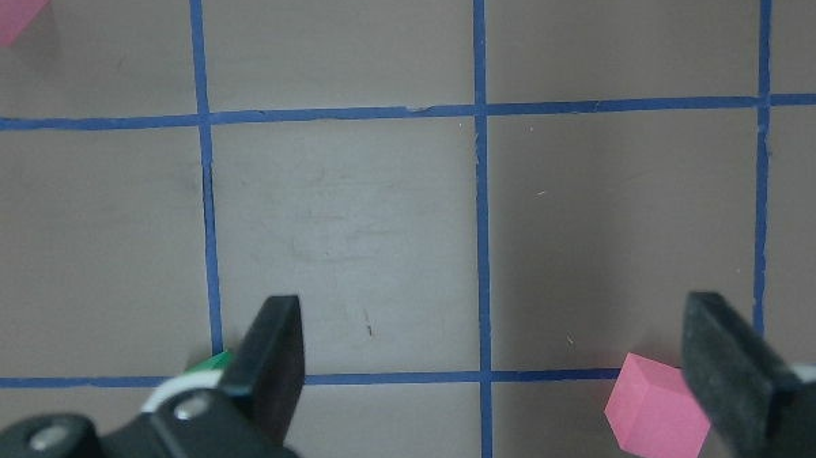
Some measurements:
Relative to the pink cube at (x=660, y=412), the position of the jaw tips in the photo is higher.
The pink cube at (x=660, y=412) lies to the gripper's right.
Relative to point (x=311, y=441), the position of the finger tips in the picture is higher.
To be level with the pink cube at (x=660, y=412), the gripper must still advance 30.4 centimeters.
